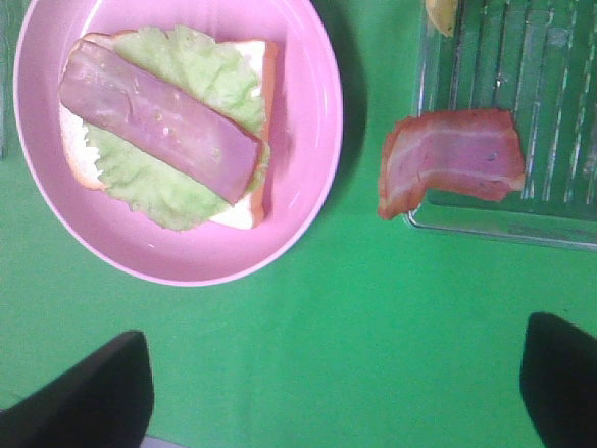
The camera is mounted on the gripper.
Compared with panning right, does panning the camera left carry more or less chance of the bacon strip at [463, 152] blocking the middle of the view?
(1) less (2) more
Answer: (1)
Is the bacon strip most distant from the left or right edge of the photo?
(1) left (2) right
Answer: (1)
